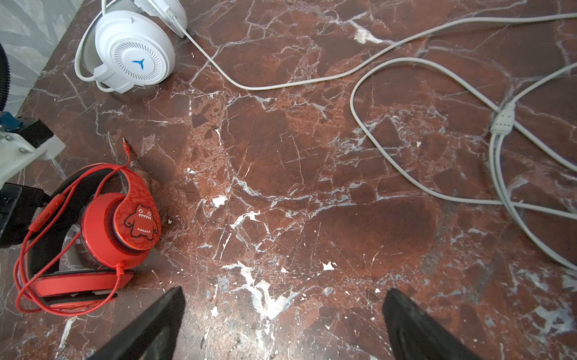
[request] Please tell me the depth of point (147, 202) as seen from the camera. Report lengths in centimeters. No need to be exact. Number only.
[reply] 26
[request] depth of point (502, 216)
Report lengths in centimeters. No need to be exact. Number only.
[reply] 20
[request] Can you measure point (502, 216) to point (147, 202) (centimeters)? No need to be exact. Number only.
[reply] 39
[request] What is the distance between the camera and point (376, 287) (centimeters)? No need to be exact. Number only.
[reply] 21
